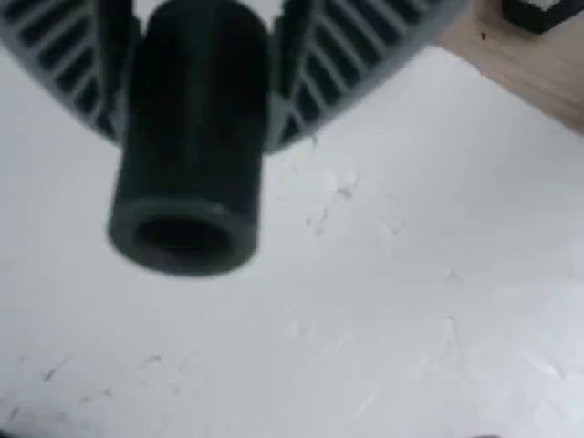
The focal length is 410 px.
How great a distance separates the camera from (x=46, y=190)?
0.228 meters

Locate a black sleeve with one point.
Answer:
(186, 205)

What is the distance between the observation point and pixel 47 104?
0.731ft

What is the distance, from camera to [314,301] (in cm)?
24.4

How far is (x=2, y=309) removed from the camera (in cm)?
23.2
